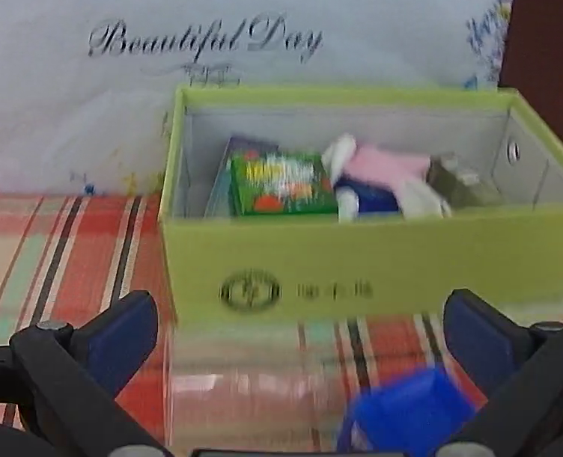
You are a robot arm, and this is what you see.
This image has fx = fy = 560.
what is distance between the blue cap seen at (410, 413) and the surface at (22, 93)
Give it in m.
0.351

what is distance between the small olive box seen at (464, 179) and the green card pack seen at (280, 185)
Give it in m.
0.129

what is distance between the light green open box seen at (381, 256) and the surface at (135, 390)
Give it in m.
0.160

what is distance between the surface at (115, 146) and the surface at (513, 154)
Give it in m.
0.326

